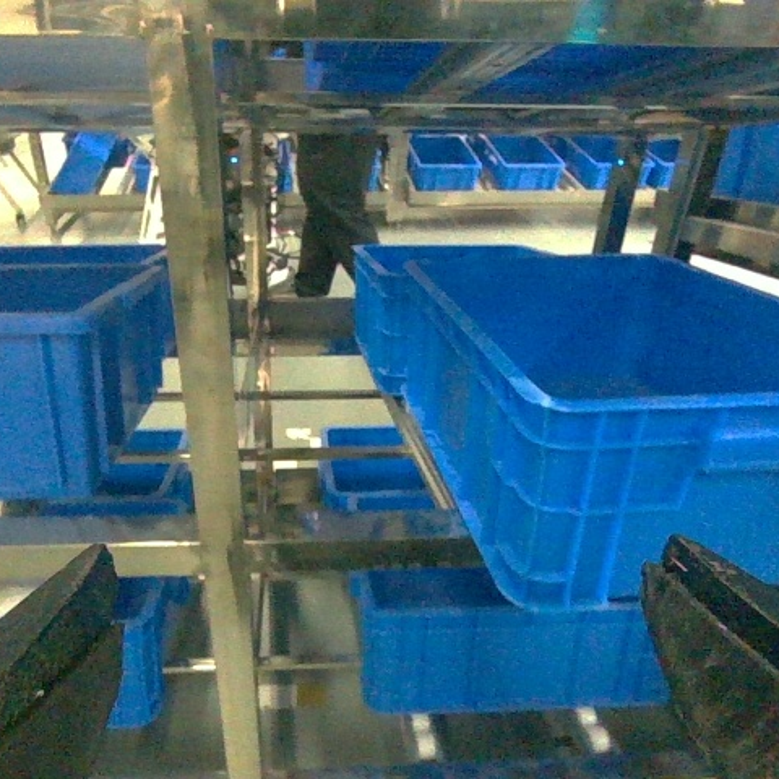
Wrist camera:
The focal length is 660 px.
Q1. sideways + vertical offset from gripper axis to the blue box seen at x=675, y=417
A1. right by 197 mm, down by 133 mm

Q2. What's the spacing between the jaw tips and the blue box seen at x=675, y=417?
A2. 348 mm

